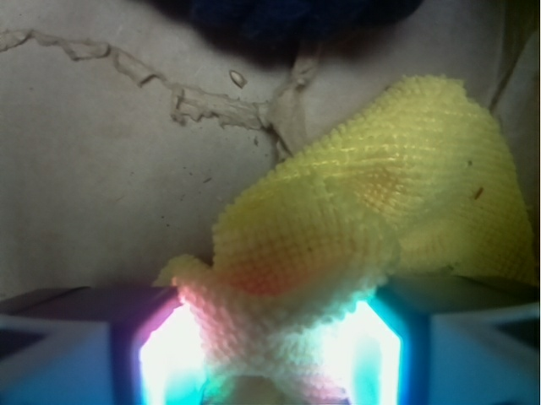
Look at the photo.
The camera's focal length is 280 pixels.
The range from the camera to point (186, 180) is 6.2 centimeters.
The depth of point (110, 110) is 5.7 centimeters.
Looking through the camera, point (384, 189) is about 5.7 centimeters away.
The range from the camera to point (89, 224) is 6.1 centimeters.
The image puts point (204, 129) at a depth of 6.0 centimeters.
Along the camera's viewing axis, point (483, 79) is 6.2 centimeters out.
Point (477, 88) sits 6.2 centimeters from the camera.
